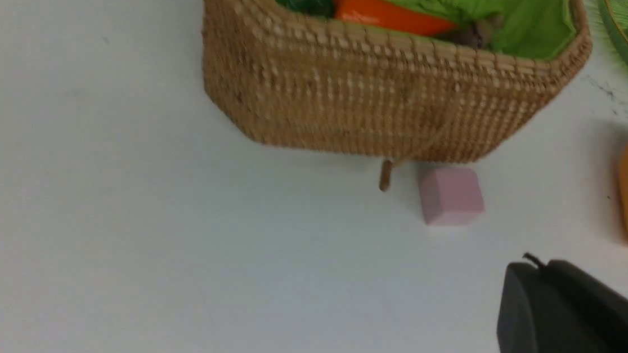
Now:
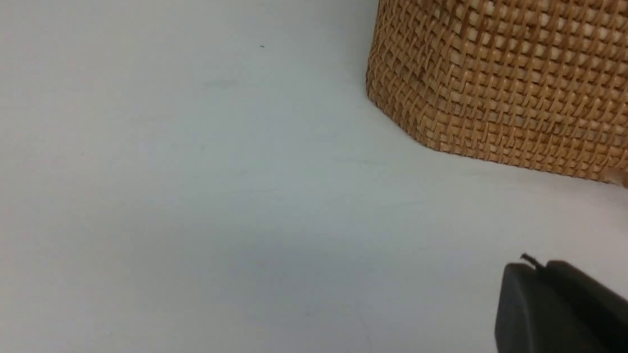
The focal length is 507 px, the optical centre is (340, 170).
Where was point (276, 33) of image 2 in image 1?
[123, 25]
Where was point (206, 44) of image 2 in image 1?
[57, 47]
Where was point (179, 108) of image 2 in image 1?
[40, 126]
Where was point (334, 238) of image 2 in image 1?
[175, 235]
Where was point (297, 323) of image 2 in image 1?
[147, 304]
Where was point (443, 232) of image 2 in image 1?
[259, 218]
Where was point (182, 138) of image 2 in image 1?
[46, 157]
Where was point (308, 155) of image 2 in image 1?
[155, 161]
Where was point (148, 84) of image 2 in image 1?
[9, 102]
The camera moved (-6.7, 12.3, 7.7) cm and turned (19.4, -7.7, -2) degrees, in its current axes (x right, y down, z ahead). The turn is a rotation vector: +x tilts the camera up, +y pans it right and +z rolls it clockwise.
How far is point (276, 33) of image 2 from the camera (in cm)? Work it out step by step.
Match in image 1: (123, 25)
Lens distortion: small
Corrected for the turn = (123, 25) rotated by (-19.4, 7.7, 2) degrees = (208, 197)
Shift in y = 197 - 33 = 164 px
Pixels from centre = 197 - 170 = 27 px
Depth = (focal length * move down - pixels from centre * move ahead) / shift = (507 * 12.3 - 27 * 7.7) / 164 = (6236.1 - 207.9) / 164 = 6028.2 / 164 = 36.8 cm
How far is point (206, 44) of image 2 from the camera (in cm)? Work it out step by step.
Match in image 1: (57, 47)
Lens distortion: small
Corrected for the turn = (57, 47) rotated by (-19.4, 7.7, 2) degrees = (148, 216)
Shift in y = 216 - 44 = 172 px
Pixels from centre = 216 - 170 = 46 px
Depth = (focal length * move down - pixels from centre * move ahead) / shift = (507 * 12.3 - 46 * 7.7) / 172 = (6236.1 - 354.2) / 172 = 5881.9 / 172 = 34.2 cm
